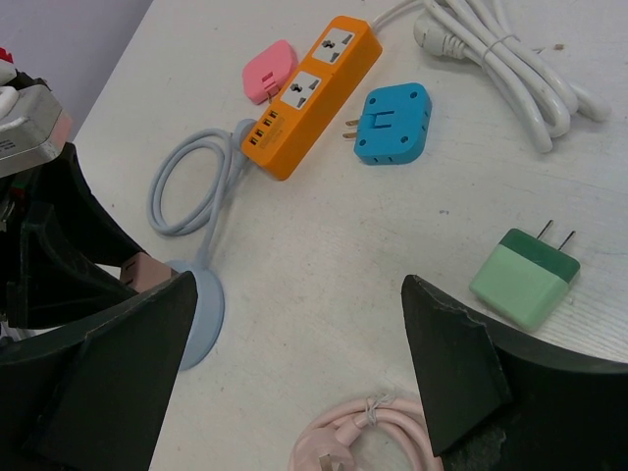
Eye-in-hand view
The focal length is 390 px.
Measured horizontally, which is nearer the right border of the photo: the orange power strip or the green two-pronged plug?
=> the green two-pronged plug
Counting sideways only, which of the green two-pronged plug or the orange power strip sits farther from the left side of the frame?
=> the green two-pronged plug
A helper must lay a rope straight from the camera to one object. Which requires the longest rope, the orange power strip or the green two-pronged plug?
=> the orange power strip
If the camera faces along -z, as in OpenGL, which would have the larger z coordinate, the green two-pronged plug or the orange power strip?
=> the green two-pronged plug
